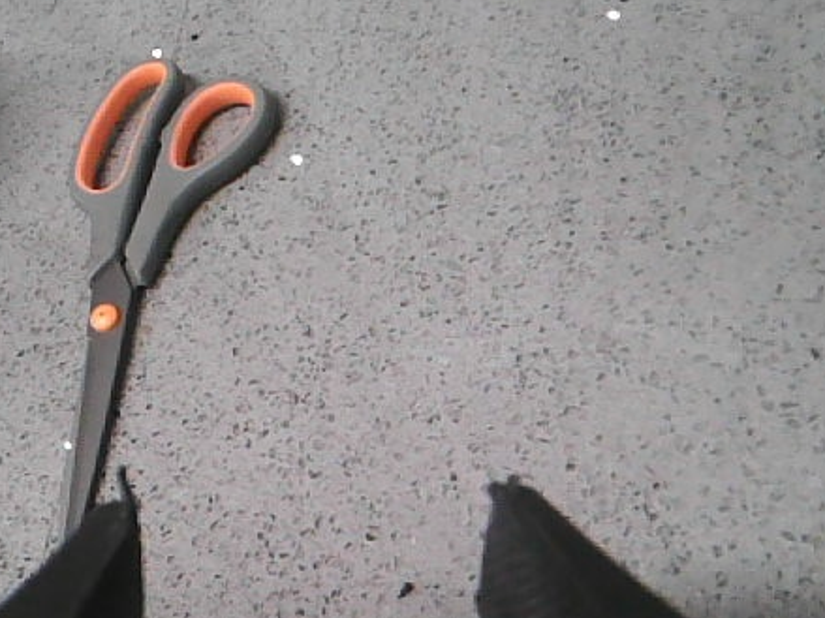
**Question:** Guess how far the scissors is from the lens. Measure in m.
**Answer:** 0.332

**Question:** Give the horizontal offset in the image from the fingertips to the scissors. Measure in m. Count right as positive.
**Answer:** -0.059

